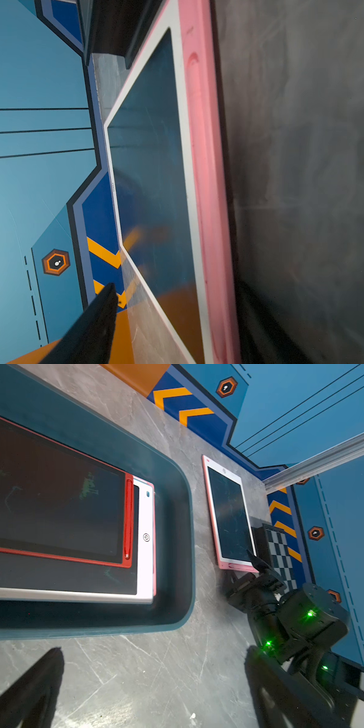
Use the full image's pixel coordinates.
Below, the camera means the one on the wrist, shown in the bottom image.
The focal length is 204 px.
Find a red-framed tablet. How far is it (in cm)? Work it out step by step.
Location: (22, 489)
Edge pixels: (13, 552), (29, 430)
Size in pixels = sqrt((29 - 13)**2 + (552 - 430)**2) = 123 px
Actual size ~ 14.3 cm
Depth = focal length * actual size / size in pixels = 204 * 14.3 / 123 = 23.7 cm
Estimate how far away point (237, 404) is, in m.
0.504
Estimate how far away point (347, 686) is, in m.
0.261
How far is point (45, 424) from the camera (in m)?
0.271
